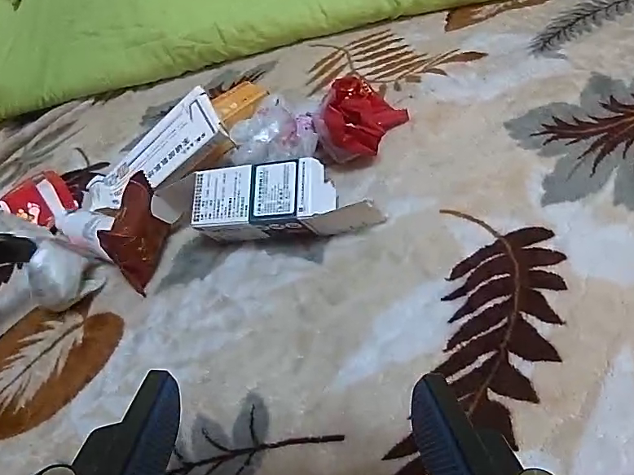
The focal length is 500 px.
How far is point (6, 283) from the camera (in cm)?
36.9
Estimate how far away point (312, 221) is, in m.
0.271
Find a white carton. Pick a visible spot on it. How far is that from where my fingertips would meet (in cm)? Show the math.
Where the fingertips would meet: at (299, 390), depth ~ 12.9 cm
White carton: at (260, 201), depth ~ 27.3 cm
Ahead = object depth - fingertip depth = 27.3 - 12.9 = 14.4 cm
Right of the fingertips ~ -2.0 cm
Down from the fingertips ~ -6.4 cm
Straight-line distance = sqrt(ahead**2 + right**2 + down**2) = sqrt(14.4**2 + (-2.0)**2 + (-6.4)**2) = 15.9 cm
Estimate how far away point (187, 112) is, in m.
0.357
